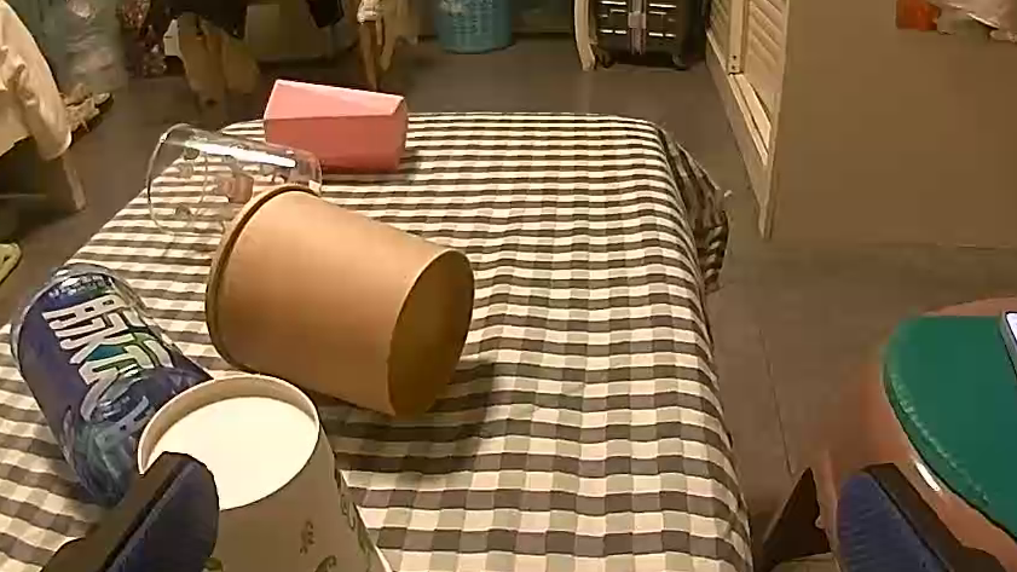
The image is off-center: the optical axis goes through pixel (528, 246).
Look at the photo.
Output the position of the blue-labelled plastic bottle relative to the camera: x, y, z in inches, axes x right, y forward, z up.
-6.2, 9.2, -1.7
